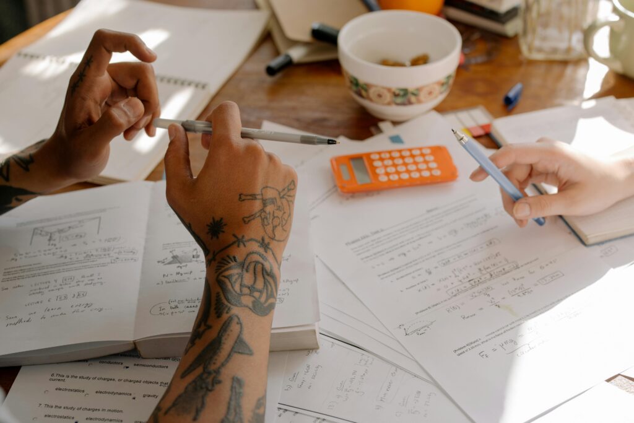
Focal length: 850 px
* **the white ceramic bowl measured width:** 13 centimeters
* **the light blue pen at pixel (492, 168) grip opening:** 1 centimeter
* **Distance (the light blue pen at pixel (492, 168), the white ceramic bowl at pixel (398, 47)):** 24 centimeters
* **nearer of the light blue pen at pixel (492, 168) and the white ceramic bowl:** the light blue pen
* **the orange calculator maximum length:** 12 centimeters
